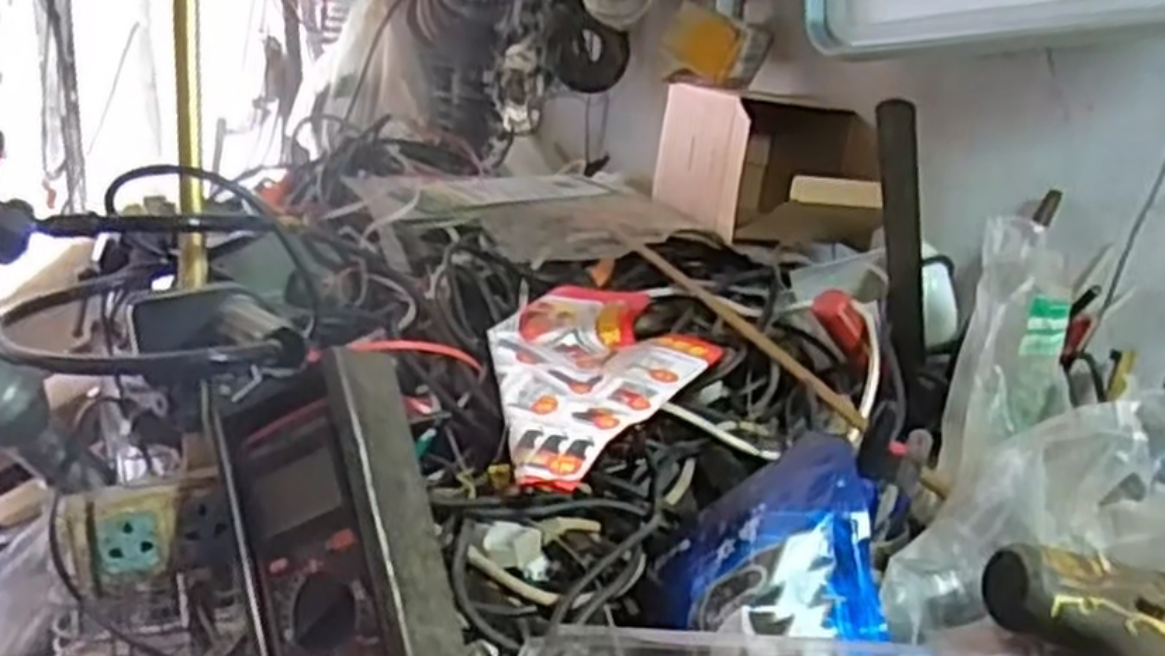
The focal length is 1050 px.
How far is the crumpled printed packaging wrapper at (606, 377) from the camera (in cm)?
81.3
